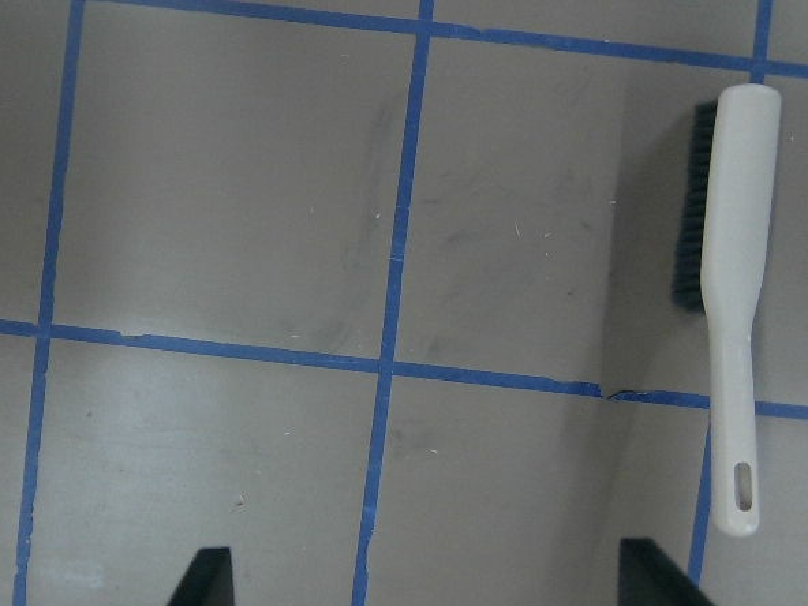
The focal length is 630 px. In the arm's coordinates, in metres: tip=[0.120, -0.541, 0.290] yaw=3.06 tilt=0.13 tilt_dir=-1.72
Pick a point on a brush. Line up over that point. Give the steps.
Brush: pixel (733, 273)
Where the gripper would land: (392, 421)
Error right in the picture ≈ 0.215 m
Error up in the picture ≈ 0.094 m
Picture right, in the arm's axes = (cos(yaw), sin(yaw)) = (cos(3.06), sin(3.06)) = (-0.997, 0.082)
Picture up, in the arm's axes = (-sin(yaw), cos(yaw)) = (-0.082, -0.997)
Move = error right · picture right + error up · picture up = 0.215 · (-0.997, 0.082) + 0.094 · (-0.082, -0.997) = (-0.222, -0.076) m
Goal = tip + move = (0.120, -0.541) + (-0.222, -0.076) = (-0.102, -0.617) m
Distance to move = √((-0.222)² + (-0.076)²) = 0.235 m
Lined up before the move (within 0.02 m)? 0.235 ≥ 0.02, so no
